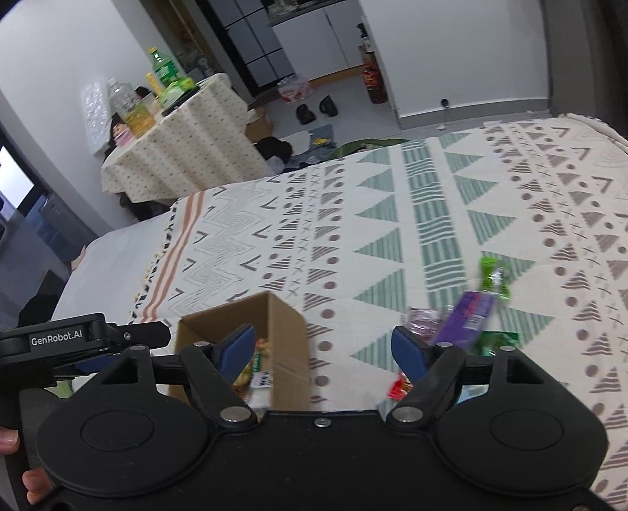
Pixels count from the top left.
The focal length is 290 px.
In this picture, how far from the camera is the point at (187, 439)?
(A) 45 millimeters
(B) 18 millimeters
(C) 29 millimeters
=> (A) 45 millimeters
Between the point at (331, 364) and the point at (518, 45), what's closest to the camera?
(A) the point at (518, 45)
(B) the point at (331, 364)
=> (B) the point at (331, 364)
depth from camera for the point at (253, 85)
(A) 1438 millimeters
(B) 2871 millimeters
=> (B) 2871 millimeters
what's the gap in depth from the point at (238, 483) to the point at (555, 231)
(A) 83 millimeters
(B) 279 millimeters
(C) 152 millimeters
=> (B) 279 millimeters
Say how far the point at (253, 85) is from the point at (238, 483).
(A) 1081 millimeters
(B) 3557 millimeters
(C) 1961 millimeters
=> (B) 3557 millimeters
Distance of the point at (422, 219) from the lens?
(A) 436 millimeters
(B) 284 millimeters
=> (A) 436 millimeters
